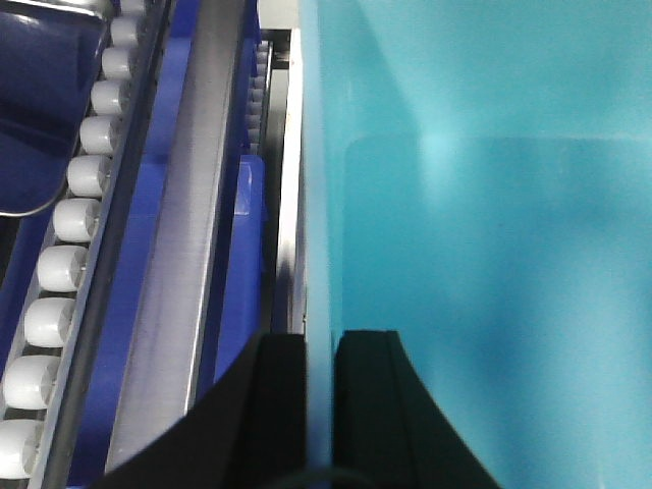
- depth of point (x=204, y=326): 28cm
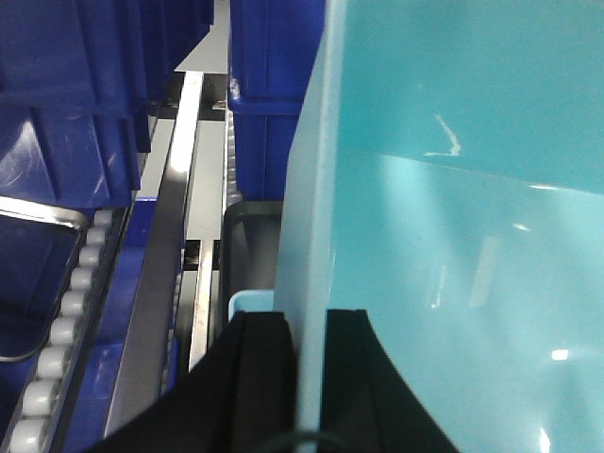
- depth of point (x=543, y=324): 23cm
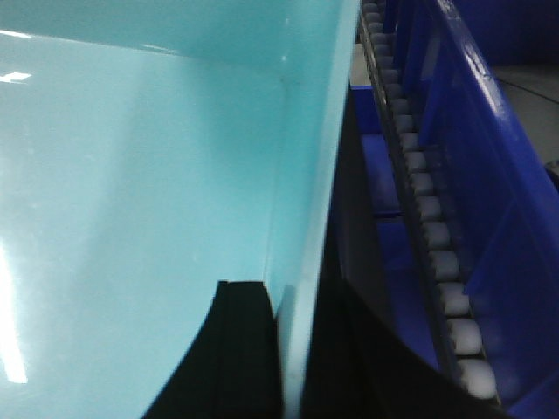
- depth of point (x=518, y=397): 30cm
